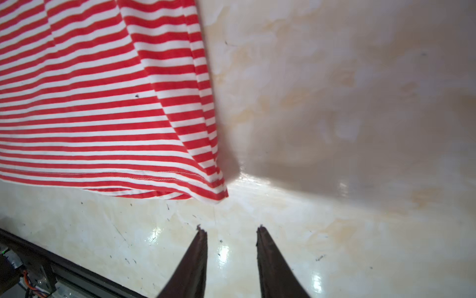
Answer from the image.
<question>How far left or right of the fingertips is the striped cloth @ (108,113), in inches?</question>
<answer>left 4.4 in</answer>
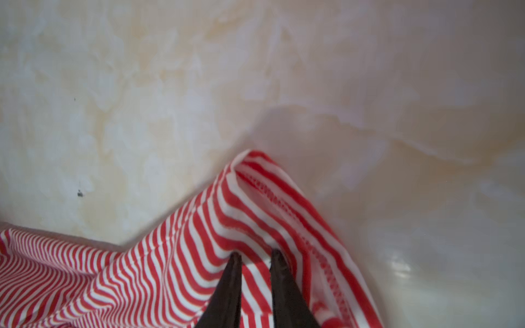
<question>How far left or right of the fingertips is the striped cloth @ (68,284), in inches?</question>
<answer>left 7.7 in</answer>
